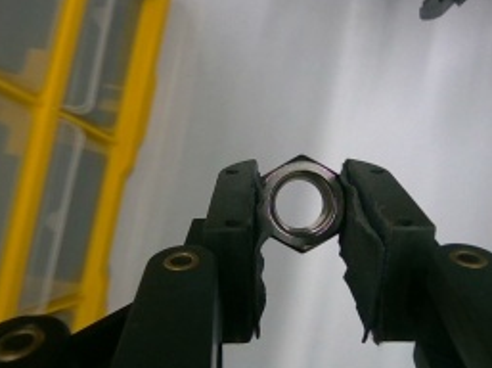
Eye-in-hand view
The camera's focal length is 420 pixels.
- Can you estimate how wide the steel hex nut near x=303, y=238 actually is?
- Best guess: 0.9 inches.
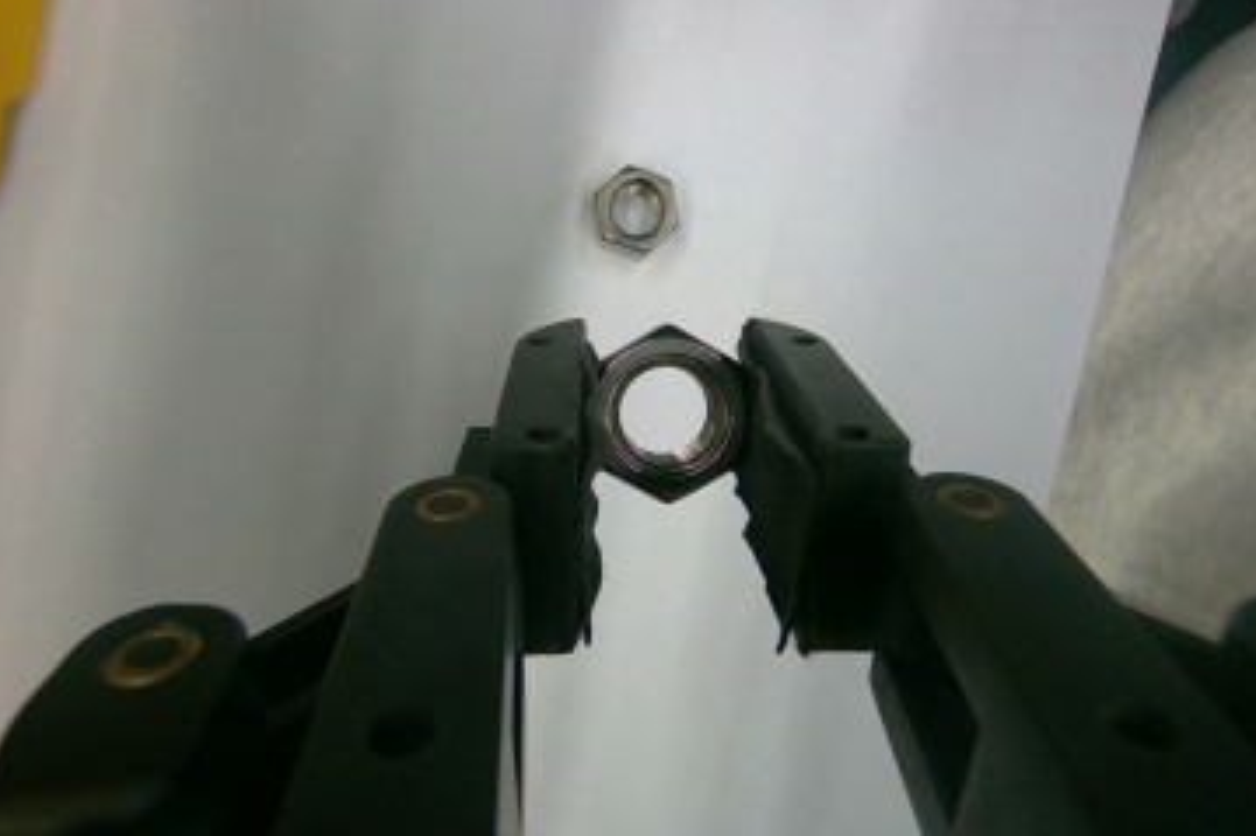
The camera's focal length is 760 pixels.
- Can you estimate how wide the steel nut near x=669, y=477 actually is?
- Best guess: 0.8 inches.
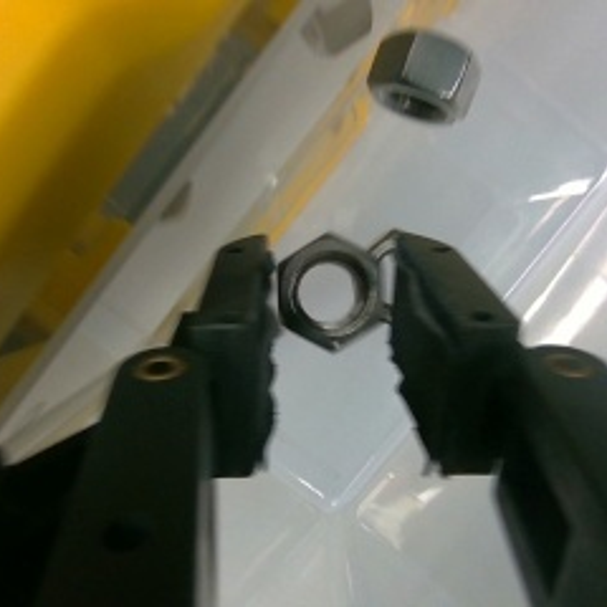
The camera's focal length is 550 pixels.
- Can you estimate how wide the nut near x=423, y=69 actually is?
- Best guess: 0.9 inches.
